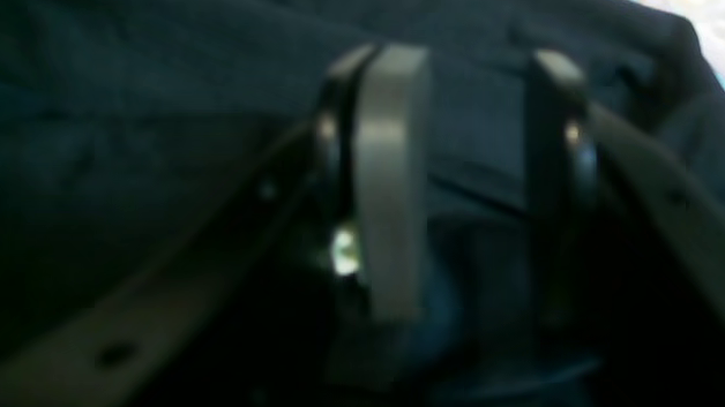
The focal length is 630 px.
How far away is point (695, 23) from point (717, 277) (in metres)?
0.191

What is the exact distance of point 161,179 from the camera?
0.213m

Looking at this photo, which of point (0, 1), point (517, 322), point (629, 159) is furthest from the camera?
point (0, 1)

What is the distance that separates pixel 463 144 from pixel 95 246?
0.373 ft

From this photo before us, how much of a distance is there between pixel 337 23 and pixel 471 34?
49 mm

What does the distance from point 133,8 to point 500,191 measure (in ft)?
0.493

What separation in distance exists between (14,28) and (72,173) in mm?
68

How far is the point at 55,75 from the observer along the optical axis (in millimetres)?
233

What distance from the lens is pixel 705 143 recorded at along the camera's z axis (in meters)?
0.184

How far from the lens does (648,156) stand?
0.274ft

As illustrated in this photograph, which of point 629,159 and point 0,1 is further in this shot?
point 0,1

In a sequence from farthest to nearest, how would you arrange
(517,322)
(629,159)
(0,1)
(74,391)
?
(0,1) → (517,322) → (629,159) → (74,391)

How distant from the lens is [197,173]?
21.3 cm

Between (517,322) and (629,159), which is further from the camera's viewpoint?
(517,322)

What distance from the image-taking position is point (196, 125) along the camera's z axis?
0.720 feet

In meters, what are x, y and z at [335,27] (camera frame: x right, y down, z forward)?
(-0.009, -0.065, 0.231)

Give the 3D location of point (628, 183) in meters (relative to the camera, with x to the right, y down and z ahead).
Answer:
(0.035, -0.002, 0.080)

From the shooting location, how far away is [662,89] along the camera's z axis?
204 mm

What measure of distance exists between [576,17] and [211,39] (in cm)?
13.3

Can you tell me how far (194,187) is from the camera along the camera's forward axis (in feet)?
0.691

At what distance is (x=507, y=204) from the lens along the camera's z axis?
7.73 inches

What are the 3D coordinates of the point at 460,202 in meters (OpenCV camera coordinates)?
(0.031, -0.001, 0.199)

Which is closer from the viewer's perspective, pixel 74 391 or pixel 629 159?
pixel 74 391
